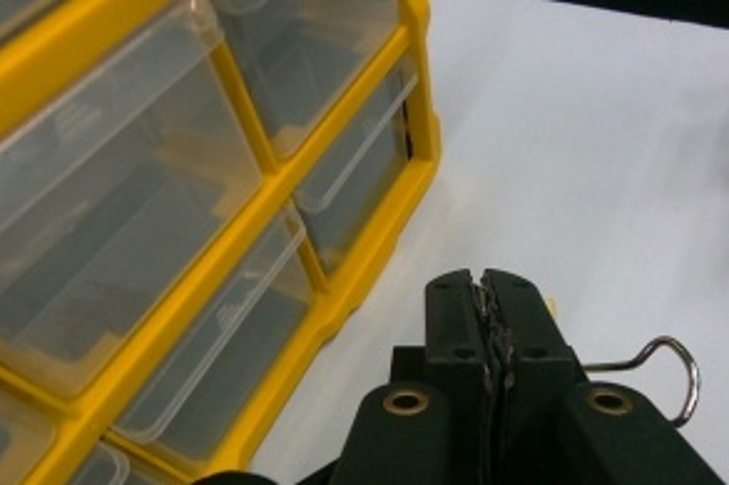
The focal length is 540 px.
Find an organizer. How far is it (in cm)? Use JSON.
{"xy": [210, 359], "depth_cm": 21.7}
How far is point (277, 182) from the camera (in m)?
0.234
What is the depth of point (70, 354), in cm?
17.3
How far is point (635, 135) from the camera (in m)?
0.398
